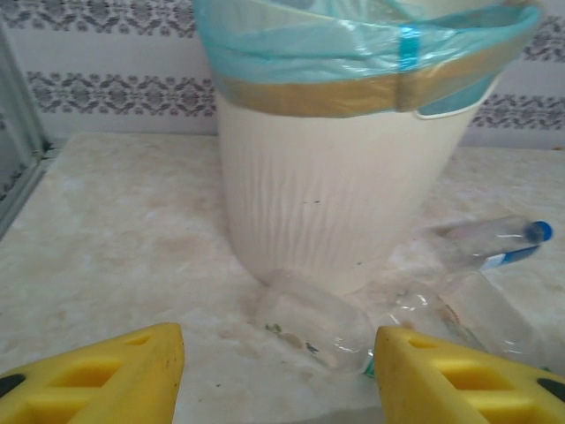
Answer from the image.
lens-to-bin @ (335, 203) distance = 11.4 inches
pixel (265, 298) depth = 15.5 inches
the blue-capped bottle @ (499, 240) z distance from camera = 18.9 inches
